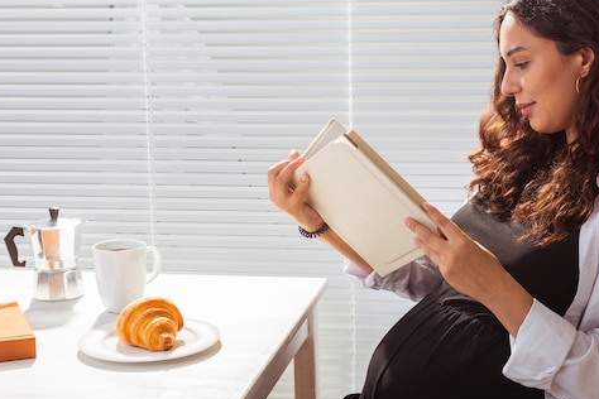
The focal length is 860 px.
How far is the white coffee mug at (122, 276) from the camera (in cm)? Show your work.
Edges: (117, 239), (117, 314)
Physical size: about 13.8 cm
Size in pixels = 314 - 239 = 75 px
Depth = focal length * physical size / size in pixels = 860 * 13.8 / 75 = 158.2 cm
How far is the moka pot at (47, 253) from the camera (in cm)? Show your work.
Edges: (51, 206), (51, 301)
Physical size: about 18.0 cm
Size in pixels = 301 - 206 = 95 px
Depth = focal length * physical size / size in pixels = 860 * 18.0 / 95 = 162.9 cm
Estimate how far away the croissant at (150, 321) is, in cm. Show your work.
Edges: (115, 324), (184, 324)
Physical size: about 11.1 cm
Size in pixels = 184 - 115 = 69 px
Depth = focal length * physical size / size in pixels = 860 * 11.1 / 69 = 138.3 cm
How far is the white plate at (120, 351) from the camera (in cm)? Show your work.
Edges: (78, 344), (220, 339)
Physical size: about 23.1 cm
Size in pixels = sqrt((220 - 78)^2 + (344 - 339)^2) = 142 px
Depth = focal length * physical size / size in pixels = 860 * 23.1 / 142 = 139.9 cm
